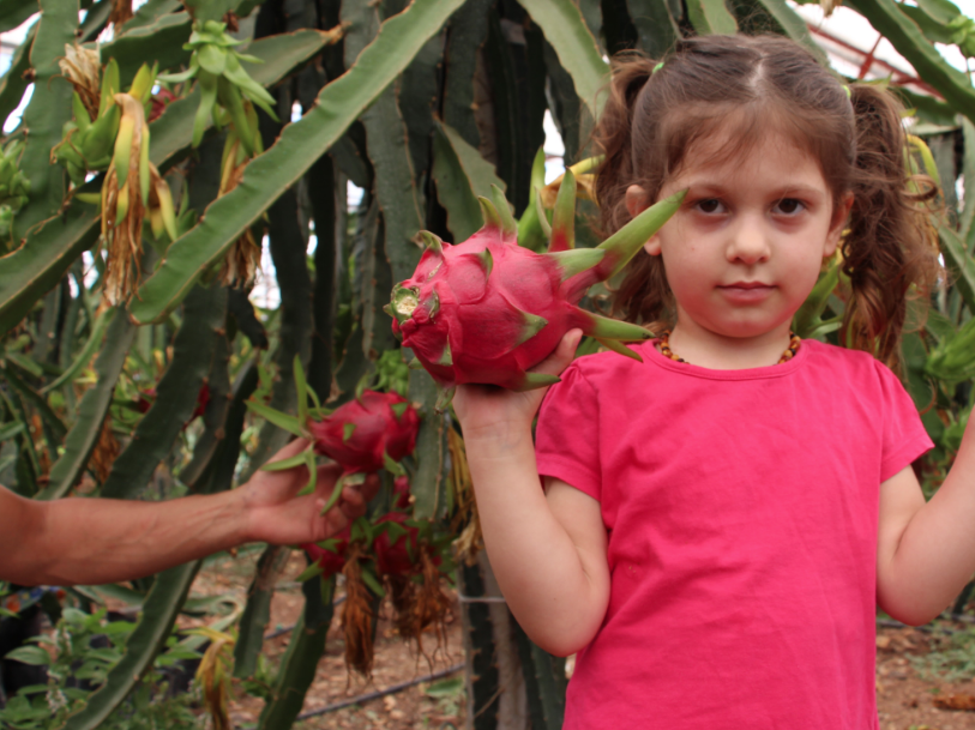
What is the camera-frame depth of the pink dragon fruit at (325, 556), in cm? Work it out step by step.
Opposite edges: (301, 547), (350, 529)
Physical size across the line of sight: about 6.8 cm
Size in pixels = sqrt((350 - 301)^2 + (547 - 529)^2) = 52 px
Focal length: about 870 px
Distance = focal length * physical size / size in pixels = 870 * 6.8 / 52 = 113.8 cm
